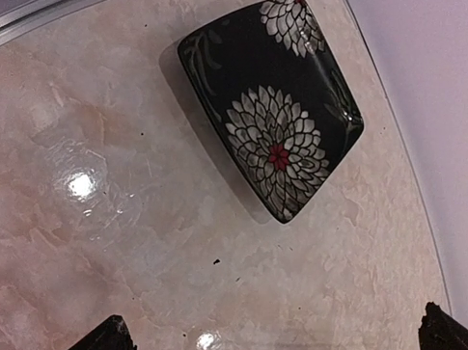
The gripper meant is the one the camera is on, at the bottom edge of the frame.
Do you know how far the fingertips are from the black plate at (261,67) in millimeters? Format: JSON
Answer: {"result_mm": 282}
